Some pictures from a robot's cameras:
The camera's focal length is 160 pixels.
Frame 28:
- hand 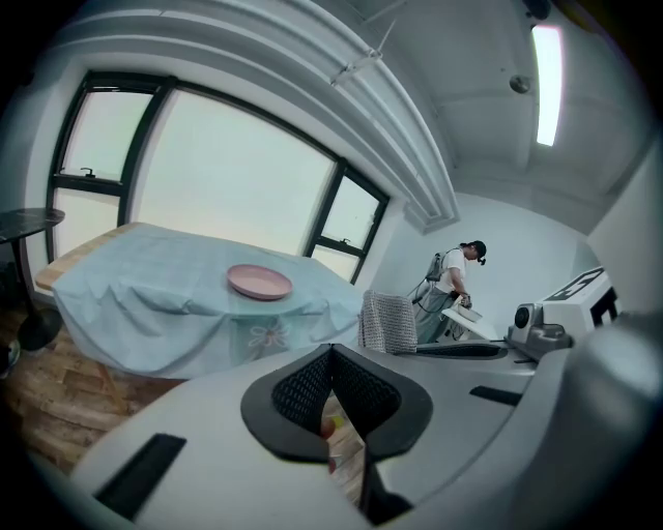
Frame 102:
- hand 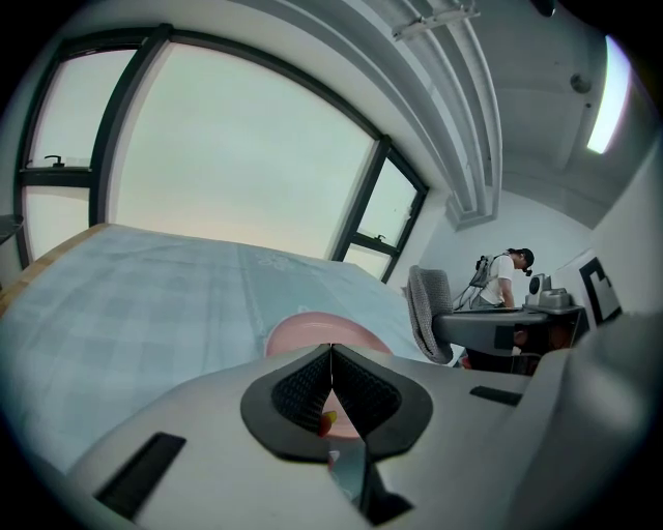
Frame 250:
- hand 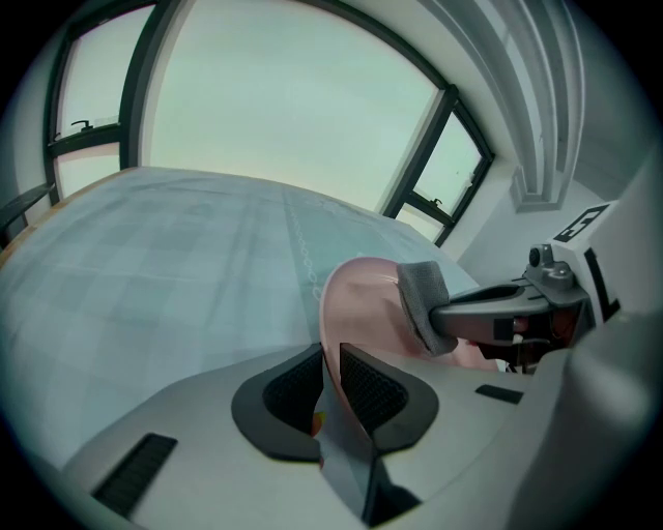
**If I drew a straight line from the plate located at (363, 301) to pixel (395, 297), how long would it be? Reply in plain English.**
Going straight from the plate located at (363, 301) to pixel (395, 297) covers 0.2 ft.

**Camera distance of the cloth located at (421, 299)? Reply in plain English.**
The depth of the cloth located at (421, 299) is 0.4 ft.

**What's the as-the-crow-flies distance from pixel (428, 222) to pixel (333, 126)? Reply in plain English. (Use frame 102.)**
As the crow flies, pixel (428, 222) to pixel (333, 126) is 4.5 ft.

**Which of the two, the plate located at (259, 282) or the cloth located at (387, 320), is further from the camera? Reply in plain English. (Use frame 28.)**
Of the plate located at (259, 282) and the cloth located at (387, 320), the one farther from the camera is the plate.

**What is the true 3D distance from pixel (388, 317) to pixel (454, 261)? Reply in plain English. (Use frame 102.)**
Pixel (388, 317) and pixel (454, 261) sit about 7.2 ft from each other.

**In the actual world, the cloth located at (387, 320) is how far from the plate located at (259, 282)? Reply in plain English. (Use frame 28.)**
The vector from the cloth located at (387, 320) to the plate located at (259, 282) has a length of 1.9 ft.

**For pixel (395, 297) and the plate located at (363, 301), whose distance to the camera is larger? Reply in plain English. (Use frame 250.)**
Out of pixel (395, 297) and the plate located at (363, 301), the one further from the camera is pixel (395, 297).

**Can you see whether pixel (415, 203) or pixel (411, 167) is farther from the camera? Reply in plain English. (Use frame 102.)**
Checking pixel (415, 203) against pixel (411, 167), the farther from the camera turns out to be pixel (415, 203).

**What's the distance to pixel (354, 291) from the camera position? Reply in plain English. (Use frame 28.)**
Relative to the camera, pixel (354, 291) sits at a depth of 3.0 ft.

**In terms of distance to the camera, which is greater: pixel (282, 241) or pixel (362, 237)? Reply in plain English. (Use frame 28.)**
As for pixel (282, 241) and pixel (362, 237), the farther away is pixel (362, 237).

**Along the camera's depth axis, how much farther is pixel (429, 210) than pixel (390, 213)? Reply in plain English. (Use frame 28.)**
The depth of pixel (429, 210) minus the depth of pixel (390, 213) comes out to 1.0 ft.

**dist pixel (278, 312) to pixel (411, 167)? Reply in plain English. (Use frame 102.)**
The real-world distance between pixel (278, 312) and pixel (411, 167) is approximately 5.7 ft.

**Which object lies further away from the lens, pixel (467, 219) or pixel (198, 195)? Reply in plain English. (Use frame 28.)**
Between pixel (198, 195) and pixel (467, 219), the one that lies farther from the camera is pixel (467, 219).

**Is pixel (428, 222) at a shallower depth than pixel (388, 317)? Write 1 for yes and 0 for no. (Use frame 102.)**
0

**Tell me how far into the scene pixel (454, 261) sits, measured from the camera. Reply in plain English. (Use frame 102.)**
The camera's distance to pixel (454, 261) comes out to 6.5 ft.

